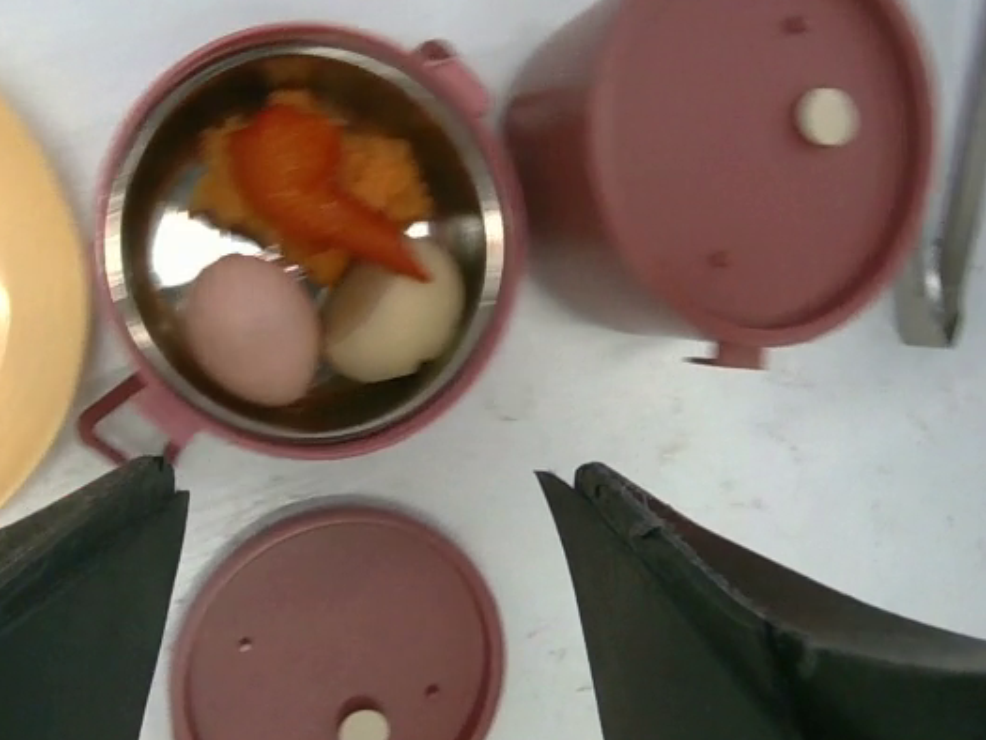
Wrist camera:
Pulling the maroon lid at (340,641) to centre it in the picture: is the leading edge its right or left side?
right
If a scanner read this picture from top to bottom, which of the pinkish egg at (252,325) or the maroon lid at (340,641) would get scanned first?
the pinkish egg
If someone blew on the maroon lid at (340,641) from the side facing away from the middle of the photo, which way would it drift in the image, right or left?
right
